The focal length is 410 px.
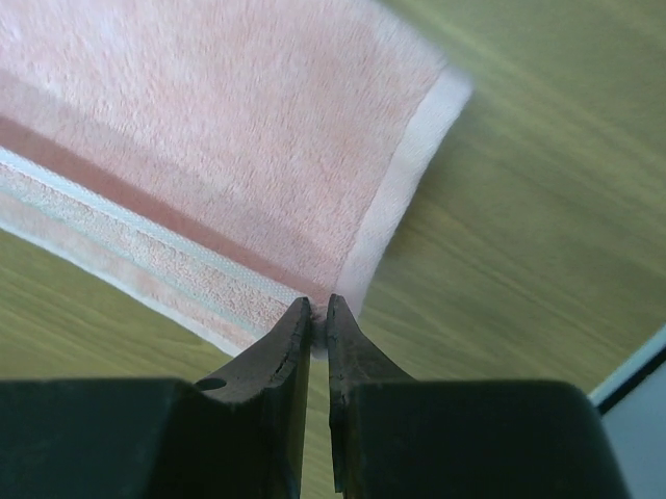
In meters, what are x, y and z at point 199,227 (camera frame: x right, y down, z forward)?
(-0.065, -0.012, 0.196)

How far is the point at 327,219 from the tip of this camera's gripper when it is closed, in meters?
0.052

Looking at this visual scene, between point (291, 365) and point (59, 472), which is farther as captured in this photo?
point (291, 365)

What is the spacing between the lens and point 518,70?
165mm

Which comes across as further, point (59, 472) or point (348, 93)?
point (348, 93)

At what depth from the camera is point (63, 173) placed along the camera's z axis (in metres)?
0.193

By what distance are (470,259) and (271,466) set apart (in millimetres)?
161

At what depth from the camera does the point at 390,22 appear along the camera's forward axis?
16.2 centimetres

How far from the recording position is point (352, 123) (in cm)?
17.6

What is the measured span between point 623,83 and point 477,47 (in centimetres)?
6.1

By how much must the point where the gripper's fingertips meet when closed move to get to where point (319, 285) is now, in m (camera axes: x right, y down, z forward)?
(-0.002, -0.004, 0.044)

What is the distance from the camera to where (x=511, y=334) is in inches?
8.47

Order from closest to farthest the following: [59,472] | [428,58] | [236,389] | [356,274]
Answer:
[59,472], [236,389], [428,58], [356,274]

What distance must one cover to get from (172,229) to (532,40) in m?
0.176

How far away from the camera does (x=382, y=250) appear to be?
185 mm

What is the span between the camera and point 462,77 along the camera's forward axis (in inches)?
6.60

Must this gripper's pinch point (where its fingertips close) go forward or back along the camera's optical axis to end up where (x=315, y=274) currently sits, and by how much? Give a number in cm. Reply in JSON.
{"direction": "forward", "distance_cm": 4.4}

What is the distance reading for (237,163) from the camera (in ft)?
0.612

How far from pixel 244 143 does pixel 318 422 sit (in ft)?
0.521

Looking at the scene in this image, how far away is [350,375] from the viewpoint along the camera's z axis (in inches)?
3.09

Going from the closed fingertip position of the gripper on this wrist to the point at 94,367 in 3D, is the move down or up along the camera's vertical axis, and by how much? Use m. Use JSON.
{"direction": "down", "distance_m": 0.051}

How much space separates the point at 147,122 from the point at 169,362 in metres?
0.137

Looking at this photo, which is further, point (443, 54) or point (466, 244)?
point (466, 244)

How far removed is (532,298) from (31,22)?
10.22 inches

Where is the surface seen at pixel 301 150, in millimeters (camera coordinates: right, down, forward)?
(-15, -45, 182)

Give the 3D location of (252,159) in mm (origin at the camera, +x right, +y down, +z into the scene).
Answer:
(-37, -42, 185)

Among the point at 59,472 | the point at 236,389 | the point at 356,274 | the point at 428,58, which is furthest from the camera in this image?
the point at 356,274
